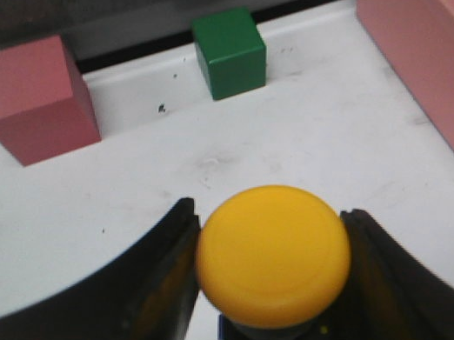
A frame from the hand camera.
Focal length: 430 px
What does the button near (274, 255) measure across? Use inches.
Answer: 1.4
